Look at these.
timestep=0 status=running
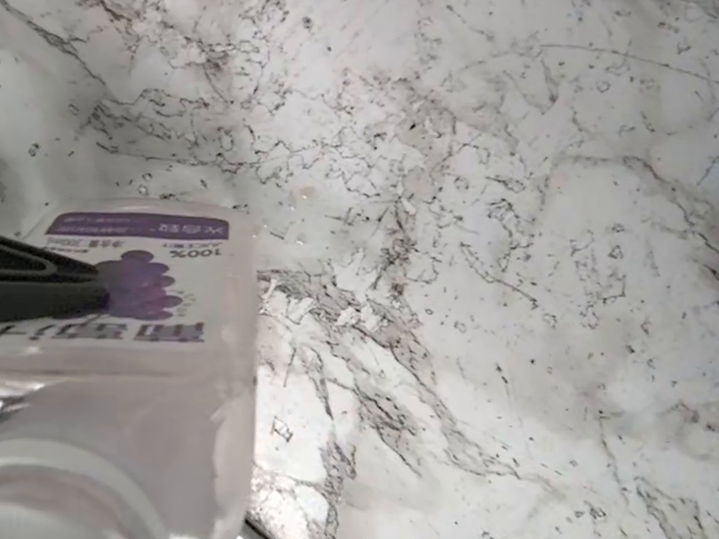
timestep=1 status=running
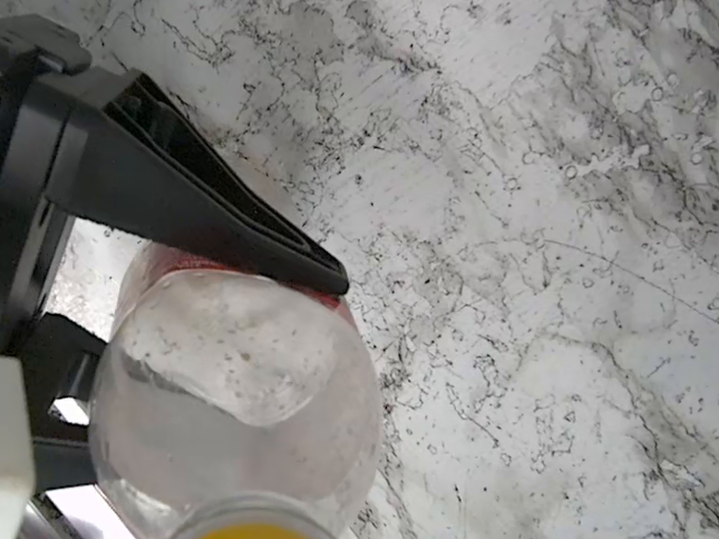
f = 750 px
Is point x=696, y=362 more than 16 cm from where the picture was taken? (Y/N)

Y

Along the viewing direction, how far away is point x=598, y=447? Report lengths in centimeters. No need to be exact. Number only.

37

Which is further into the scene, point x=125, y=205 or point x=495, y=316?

point x=495, y=316

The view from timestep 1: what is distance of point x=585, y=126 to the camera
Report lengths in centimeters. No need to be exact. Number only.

34

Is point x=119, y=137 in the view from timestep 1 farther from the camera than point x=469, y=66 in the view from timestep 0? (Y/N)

N

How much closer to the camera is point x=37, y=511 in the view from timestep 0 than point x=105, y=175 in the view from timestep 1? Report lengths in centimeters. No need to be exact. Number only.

5

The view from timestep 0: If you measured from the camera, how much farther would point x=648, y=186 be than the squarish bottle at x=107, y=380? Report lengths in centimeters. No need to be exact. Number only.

16

